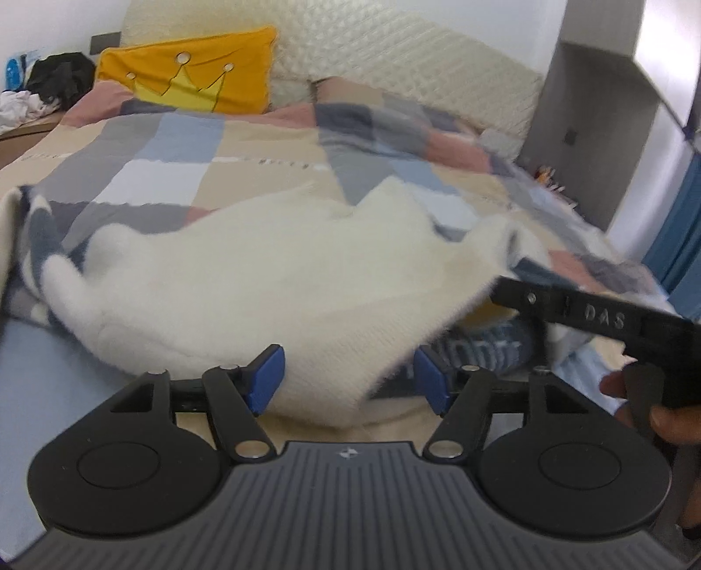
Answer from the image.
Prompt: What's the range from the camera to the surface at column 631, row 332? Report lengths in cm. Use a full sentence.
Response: The surface at column 631, row 332 sits 13.2 centimeters from the camera.

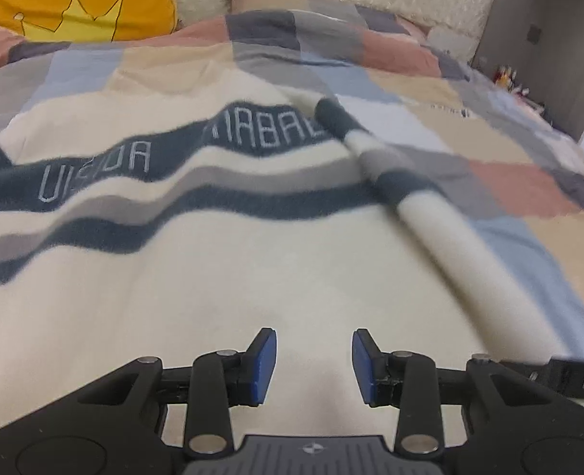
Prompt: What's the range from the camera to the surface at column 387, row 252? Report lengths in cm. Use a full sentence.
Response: The surface at column 387, row 252 sits 27.2 centimeters from the camera.

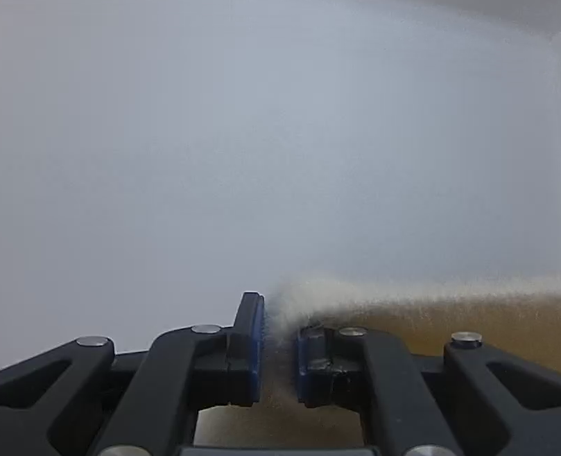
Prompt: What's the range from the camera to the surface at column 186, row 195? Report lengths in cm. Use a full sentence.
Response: The surface at column 186, row 195 sits 155.2 centimeters from the camera.

